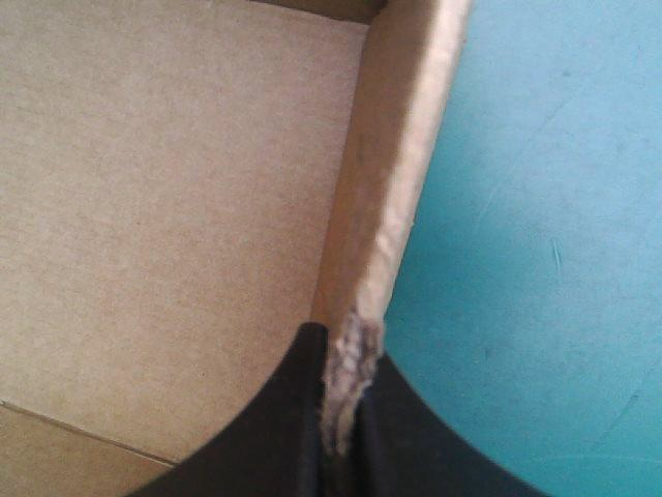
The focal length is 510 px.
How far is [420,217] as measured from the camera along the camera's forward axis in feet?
0.556

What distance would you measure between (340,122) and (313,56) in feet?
0.074

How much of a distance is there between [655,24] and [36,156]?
205 mm

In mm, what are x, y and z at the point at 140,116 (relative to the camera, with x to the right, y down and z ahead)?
(-65, -37, 176)

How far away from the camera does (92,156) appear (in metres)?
0.182

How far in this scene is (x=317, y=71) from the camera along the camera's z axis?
0.538ft

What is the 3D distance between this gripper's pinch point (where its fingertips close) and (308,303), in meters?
0.055

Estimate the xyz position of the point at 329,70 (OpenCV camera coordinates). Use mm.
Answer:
(0, -49, 163)

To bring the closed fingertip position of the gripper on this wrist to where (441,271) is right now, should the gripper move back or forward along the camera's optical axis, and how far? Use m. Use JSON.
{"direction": "forward", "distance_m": 0.049}

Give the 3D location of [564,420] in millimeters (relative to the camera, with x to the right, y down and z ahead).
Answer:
(79, 66, 173)

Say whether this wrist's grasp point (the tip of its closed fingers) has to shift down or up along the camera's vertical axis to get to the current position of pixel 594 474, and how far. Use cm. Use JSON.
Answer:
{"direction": "down", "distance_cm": 5.3}

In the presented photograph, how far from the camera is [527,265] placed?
0.544ft

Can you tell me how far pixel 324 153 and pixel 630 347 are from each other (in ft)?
0.380

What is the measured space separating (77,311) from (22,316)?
0.024 meters

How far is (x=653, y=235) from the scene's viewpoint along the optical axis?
15.7 cm

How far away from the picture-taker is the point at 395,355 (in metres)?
0.180

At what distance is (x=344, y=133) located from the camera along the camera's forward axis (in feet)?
0.540

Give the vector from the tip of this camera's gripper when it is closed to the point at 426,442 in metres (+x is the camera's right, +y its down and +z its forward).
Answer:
(0.012, -0.001, -0.050)

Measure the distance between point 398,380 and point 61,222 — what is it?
5.92 inches

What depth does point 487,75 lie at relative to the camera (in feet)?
0.517

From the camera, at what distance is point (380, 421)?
78 millimetres

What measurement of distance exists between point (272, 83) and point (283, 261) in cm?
5.9
